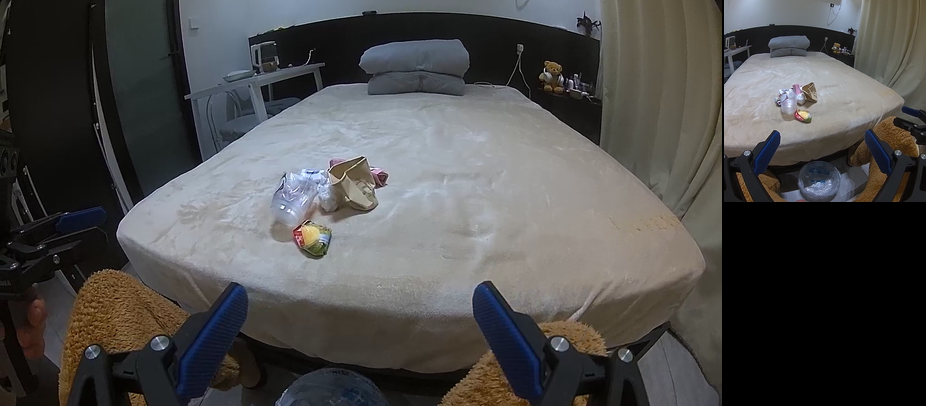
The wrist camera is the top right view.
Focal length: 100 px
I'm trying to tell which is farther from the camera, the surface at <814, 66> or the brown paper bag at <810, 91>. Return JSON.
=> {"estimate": "surface at <814, 66>"}
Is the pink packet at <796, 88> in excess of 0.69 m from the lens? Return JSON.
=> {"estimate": false}
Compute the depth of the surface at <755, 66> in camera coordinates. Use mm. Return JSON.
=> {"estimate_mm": 926}
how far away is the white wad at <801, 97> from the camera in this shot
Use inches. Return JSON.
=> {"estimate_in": 18.0}
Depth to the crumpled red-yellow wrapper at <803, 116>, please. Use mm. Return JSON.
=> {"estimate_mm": 409}
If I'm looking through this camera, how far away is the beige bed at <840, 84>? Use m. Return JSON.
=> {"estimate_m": 0.740}
